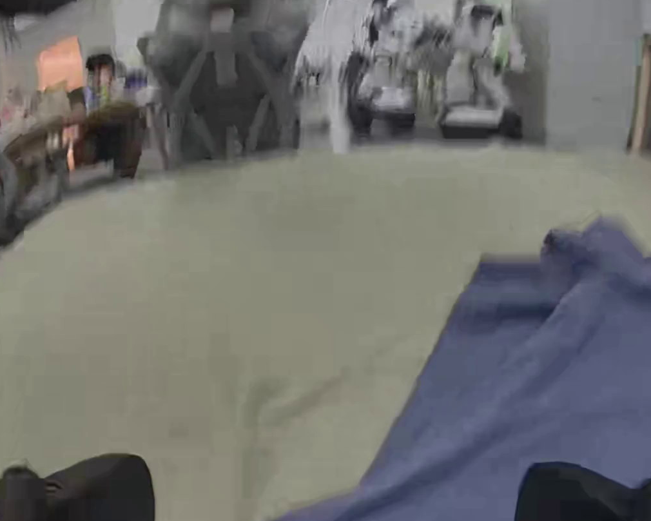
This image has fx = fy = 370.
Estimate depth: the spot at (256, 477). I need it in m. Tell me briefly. 0.207m.
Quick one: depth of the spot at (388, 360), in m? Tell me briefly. About 0.292m.
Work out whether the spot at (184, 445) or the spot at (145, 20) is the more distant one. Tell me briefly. That would be the spot at (145, 20).
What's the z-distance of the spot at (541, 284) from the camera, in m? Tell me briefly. Close to 0.354m.
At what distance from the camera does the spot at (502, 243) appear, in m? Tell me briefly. About 0.451m.
